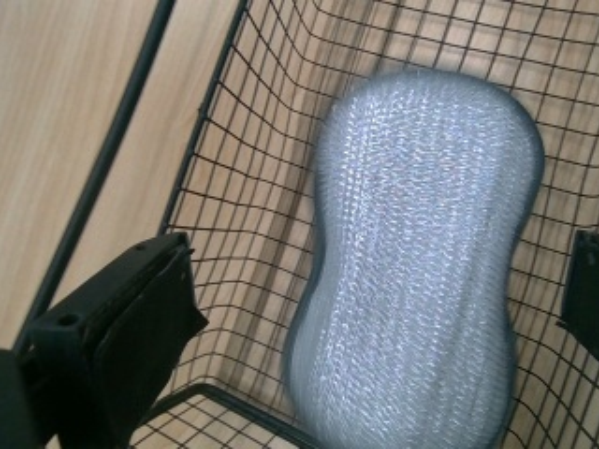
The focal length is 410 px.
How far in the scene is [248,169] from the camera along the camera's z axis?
0.739ft

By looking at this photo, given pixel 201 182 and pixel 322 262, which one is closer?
pixel 322 262

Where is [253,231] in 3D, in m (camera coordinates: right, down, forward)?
(-0.024, 0.004, 0.222)

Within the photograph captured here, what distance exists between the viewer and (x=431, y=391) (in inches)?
6.27

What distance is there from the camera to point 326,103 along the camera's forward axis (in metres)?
0.213

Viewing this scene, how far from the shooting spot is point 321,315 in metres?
0.177

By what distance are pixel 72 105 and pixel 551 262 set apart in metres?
0.293

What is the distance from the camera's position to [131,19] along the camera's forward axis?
26.1 cm

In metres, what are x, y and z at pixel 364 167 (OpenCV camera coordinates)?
(0.029, -0.025, 0.179)

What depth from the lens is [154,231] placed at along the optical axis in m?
0.246

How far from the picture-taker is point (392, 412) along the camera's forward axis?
16.3 centimetres

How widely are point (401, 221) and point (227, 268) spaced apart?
0.103 m

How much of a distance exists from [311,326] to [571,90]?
0.157 m

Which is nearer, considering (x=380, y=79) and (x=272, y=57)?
(x=380, y=79)

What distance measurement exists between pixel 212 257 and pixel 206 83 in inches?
3.94

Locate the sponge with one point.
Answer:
(418, 272)

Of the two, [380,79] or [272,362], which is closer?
[380,79]

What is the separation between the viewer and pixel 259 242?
8.71 inches
